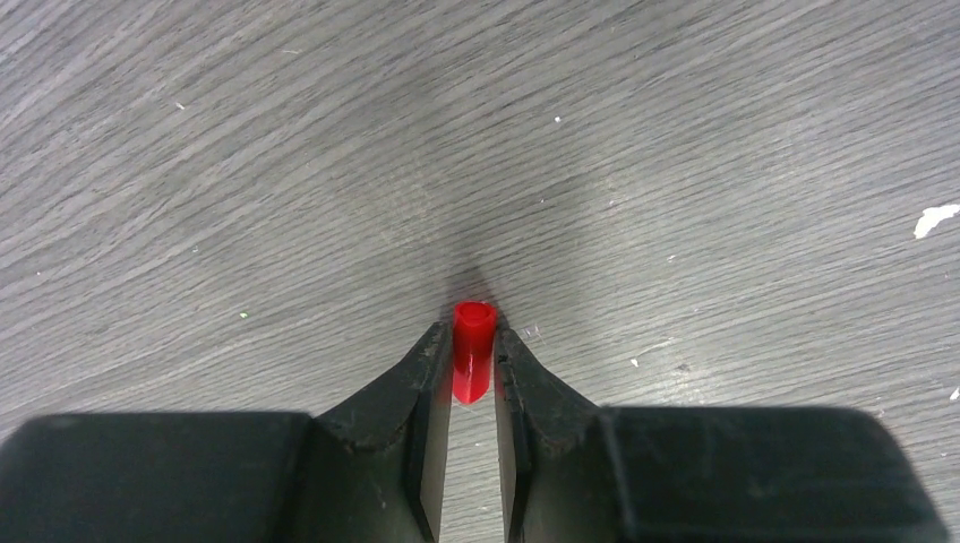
From which side should air be blown at the white fleck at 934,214 to move it toward the photo's middle, left or right?
a: right
b: left
Answer: a: right
Which of the red cap at 474,313 or the white fleck would a wiper moving upward from the image's bottom border reach sooner?
a: the red cap
b: the white fleck
Answer: a: the red cap
For a loop over y counting down from height-1 in top-left-origin pixel coordinates, which is reached first, the red cap at 474,313 or the white fleck?
a: the red cap
b: the white fleck
Answer: a: the red cap
Suppose the image is rotated so its left edge becomes the top edge. Would the red cap at 474,313 be above or below the white fleck?
a: below
b: above
Answer: b: above
